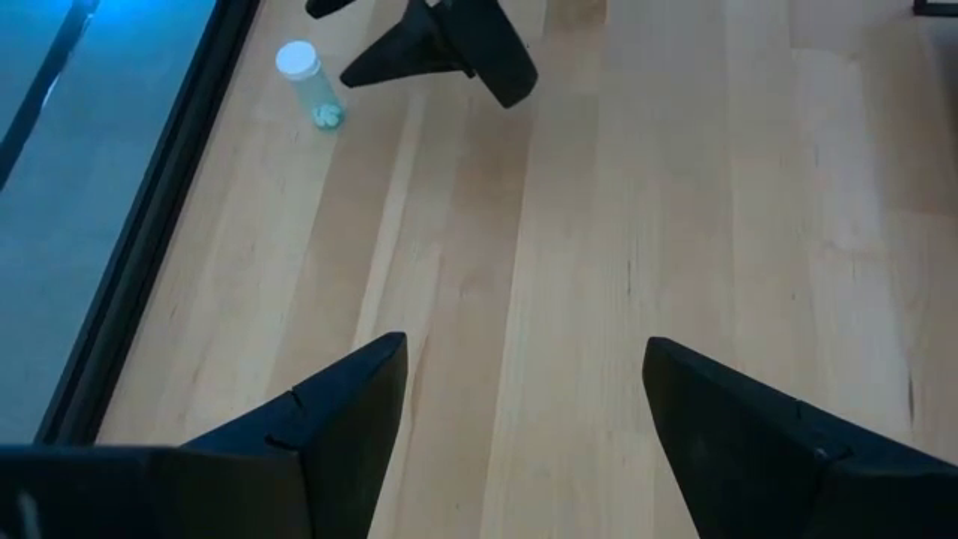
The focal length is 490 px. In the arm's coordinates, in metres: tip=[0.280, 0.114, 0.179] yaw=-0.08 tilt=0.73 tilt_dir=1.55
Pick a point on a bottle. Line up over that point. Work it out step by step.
Bottle: pixel (297, 59)
Where the gripper would land: (520, 427)
Error right in the image: about -0.136 m
Error up in the image: about 0.221 m
Image right, in the arm's axes = (cos(yaw), sin(yaw)) = (cos(-0.08), sin(-0.08)) = (0.997, -0.080)
Image up, in the arm's axes = (-sin(yaw), cos(yaw)) = (0.080, 0.997)
Move = error right * image right + error up * image up = -0.136 * (0.997, -0.080) + 0.221 * (0.080, 0.997) = (-0.118, 0.231) m
New position = tip + move = (0.280, 0.114) + (-0.118, 0.231) = (0.162, 0.345) m
Distance to move = sqrt((-0.118)^2 + 0.231^2) = 0.259 m
Lined up before the move (within 0.02 m)? 0.259 >= 0.02, so no
